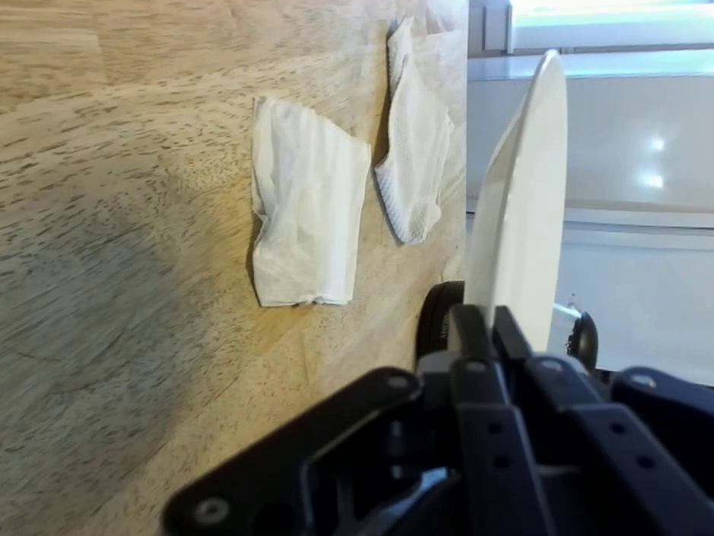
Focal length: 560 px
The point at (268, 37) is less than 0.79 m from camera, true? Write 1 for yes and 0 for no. 1
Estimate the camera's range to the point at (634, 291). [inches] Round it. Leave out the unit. 65
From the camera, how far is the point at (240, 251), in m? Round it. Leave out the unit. 0.36
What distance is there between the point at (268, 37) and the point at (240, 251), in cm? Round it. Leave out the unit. 14
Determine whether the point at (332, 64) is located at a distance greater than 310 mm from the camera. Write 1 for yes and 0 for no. 1
